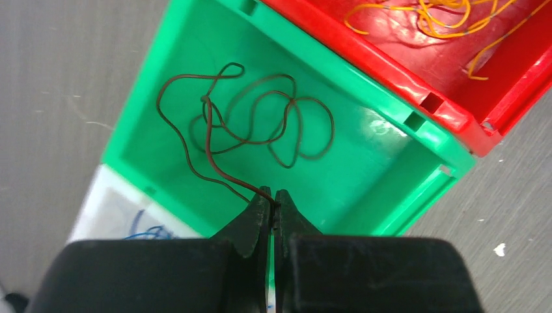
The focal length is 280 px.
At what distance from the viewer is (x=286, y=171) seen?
221mm

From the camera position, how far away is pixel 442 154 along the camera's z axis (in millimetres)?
126

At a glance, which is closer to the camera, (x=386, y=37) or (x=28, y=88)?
(x=386, y=37)

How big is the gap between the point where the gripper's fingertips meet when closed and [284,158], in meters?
0.072

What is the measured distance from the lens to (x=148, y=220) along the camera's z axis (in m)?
0.169

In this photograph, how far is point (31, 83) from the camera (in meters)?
0.256

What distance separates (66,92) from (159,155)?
0.145 meters

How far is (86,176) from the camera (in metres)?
0.272

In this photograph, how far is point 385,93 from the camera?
120 millimetres

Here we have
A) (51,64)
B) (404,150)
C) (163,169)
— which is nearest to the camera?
(163,169)

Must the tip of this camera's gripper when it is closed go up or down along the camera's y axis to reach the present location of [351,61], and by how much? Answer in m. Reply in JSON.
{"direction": "up", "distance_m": 0.059}

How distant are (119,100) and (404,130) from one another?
22.7 centimetres

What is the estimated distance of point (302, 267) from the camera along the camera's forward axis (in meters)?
0.033

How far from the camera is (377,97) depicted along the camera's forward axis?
12.1cm

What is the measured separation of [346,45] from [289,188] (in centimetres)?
12.9

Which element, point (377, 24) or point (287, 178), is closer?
point (377, 24)

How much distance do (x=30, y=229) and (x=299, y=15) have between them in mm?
369

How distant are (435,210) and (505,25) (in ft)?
0.409

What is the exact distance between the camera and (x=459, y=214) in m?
0.203

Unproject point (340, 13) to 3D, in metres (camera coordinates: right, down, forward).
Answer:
(0.042, -0.094, 0.181)

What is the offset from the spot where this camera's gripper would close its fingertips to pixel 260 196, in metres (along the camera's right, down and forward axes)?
(-0.005, -0.001, -0.024)

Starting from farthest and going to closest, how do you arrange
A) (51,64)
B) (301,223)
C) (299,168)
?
(51,64) → (299,168) → (301,223)

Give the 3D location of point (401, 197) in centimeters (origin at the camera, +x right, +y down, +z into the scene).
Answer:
(7.6, 2.3, 16.9)

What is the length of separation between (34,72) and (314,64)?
271 mm

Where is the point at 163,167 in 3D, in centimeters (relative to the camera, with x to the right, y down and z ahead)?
(-7.0, 0.6, 17.5)

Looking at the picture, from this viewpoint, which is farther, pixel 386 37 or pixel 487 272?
pixel 487 272

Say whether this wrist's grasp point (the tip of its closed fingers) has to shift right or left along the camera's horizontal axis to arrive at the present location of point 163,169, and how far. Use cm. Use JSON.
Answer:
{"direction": "left", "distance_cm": 6.7}
